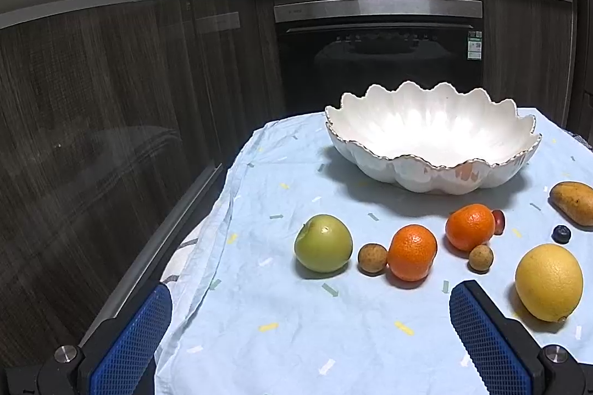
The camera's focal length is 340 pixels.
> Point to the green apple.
(323, 243)
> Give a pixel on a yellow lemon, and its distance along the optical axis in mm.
(548, 282), 185 mm
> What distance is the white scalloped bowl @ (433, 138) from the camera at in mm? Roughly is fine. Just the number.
497
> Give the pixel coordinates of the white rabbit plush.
Not in the image
